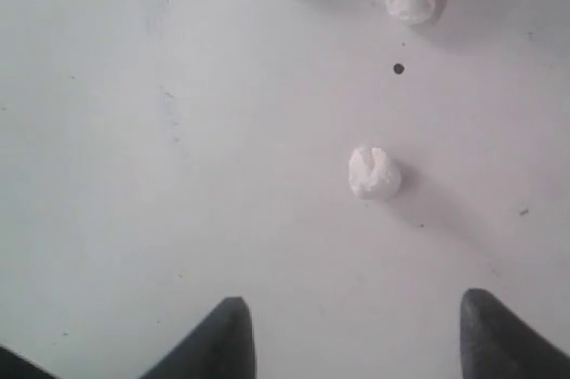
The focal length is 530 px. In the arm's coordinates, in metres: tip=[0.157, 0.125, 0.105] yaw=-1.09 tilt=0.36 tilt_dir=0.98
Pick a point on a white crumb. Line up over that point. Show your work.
White crumb: pixel (373, 172)
Spot straight below the gripper: (387, 268)
Offset right in the image ≈ -0.004 m
Offset up in the image ≈ 0.039 m
Image right, in the arm's axes = (cos(yaw), sin(yaw)) = (cos(-1.09), sin(-1.09)) = (0.462, -0.887)
Image up, in the arm's axes = (-sin(yaw), cos(yaw)) = (0.887, 0.462)
Move = offset right × image right + offset up × image up = -0.004 × (0.462, -0.887) + 0.039 × (0.887, 0.462) = (0.033, 0.022) m
Goal = tip + move = (0.157, 0.125) + (0.033, 0.022) = (0.190, 0.147) m
Length of the move = √(0.033² + 0.022²) = 0.040 m
Lined up already (within 0.02 m)? 0.040 ≥ 0.02, so no
